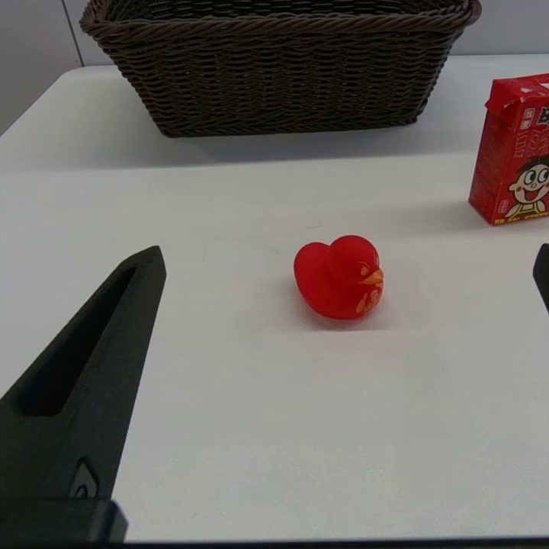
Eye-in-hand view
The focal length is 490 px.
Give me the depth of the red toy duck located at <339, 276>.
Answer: 24.2 centimeters
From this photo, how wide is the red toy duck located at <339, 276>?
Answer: 4.4 centimeters
